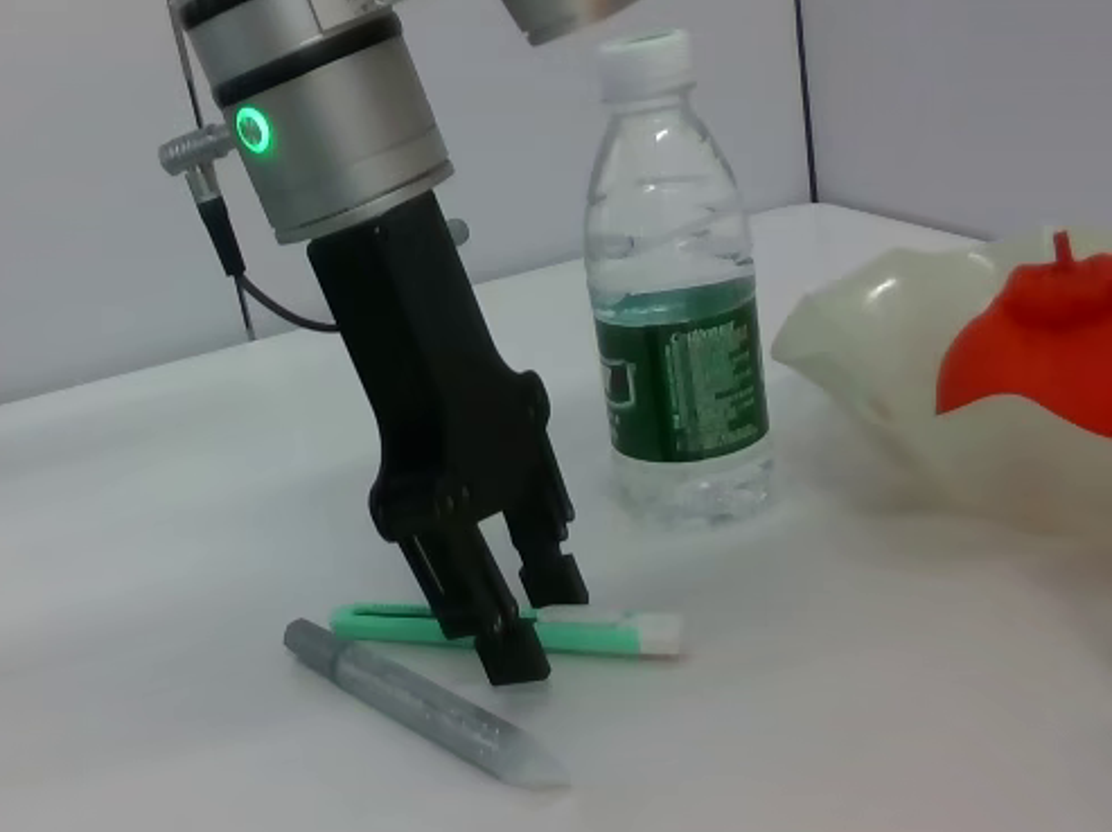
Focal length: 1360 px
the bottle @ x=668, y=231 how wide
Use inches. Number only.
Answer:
2.3
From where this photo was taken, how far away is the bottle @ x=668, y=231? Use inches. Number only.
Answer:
18.7
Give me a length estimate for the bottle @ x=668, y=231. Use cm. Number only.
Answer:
17.8
